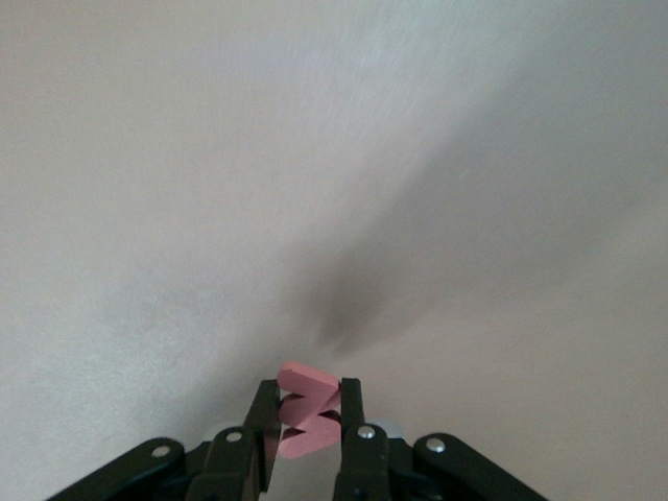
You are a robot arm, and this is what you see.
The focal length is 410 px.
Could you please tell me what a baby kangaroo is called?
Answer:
A baby kangaroo is called a joey.
distance camera pixel (435, 258)
Measure in centimeters. Number only.
Answer:
20.3
Who's farther from the camera here, the pink letter @ (305, 422) or pixel (162, 174)?
Answer:
pixel (162, 174)
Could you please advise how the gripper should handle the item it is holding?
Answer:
Keep a gentle but steady grip on both sides so that it doesn't slip or get squashed.
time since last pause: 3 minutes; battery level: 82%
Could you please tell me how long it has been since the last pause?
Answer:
It has been 3 minutes since the last pause.
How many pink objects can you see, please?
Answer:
Just one.
Depth of pixel (378, 366) from the viewer in centimeters? Number only.
Answer:
21.1
please estimate depth for pixel (318, 71)
Measure in centimeters. Number only.
Answer:
18.6
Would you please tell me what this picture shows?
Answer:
A black two-fingered gripper is holding a pink, zigzag-shaped letter in front of a plain, pale surface with soft shadows on it.
